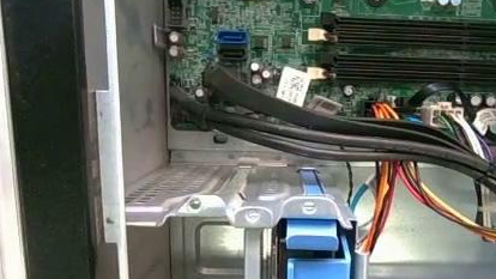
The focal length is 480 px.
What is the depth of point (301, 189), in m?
0.20
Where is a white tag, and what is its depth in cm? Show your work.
Pixel: (292, 84)
Endpoints: (288, 101), (298, 69)
Size in the image = √((298 − 288)² + (101 − 69)²) = 34 px
True size ≈ 1.5 cm
Depth = focal length × true size ÷ size in the image = 480 × 1.5 ÷ 34 = 21.2 cm
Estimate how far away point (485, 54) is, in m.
0.28
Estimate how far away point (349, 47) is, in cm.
27.3
